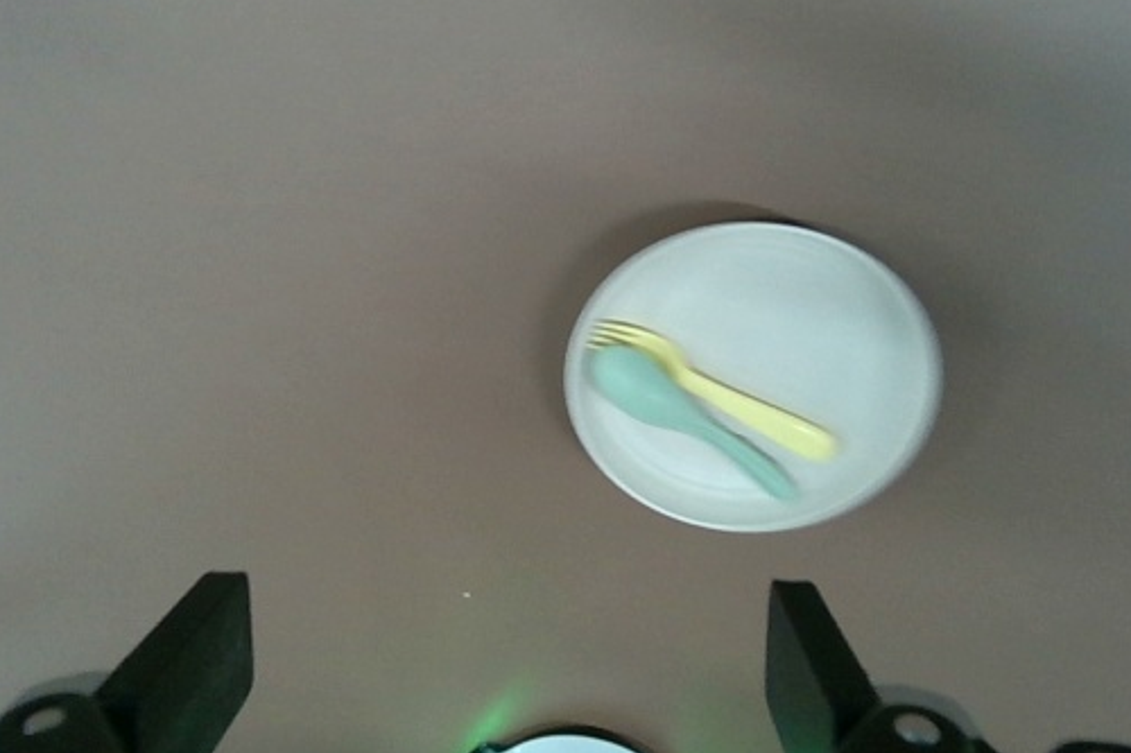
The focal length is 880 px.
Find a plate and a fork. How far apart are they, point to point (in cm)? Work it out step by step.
Plate: pixel (776, 310), depth ≈ 49.1 cm
Fork: pixel (792, 430), depth ≈ 51.9 cm
Gap in the image plane ≈ 7.3 cm
Depth gap = 51.9 - 49.1 = 2.8 cm
Straight-line distance = √(gap in the image plane² + depth gap²) = √(7.3² + 2.8²) = 7.8 cm
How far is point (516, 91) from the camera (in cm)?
45.5
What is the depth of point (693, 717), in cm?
64.4
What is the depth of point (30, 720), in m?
0.103
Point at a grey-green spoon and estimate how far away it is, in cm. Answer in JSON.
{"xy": [627, 374], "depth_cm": 49.9}
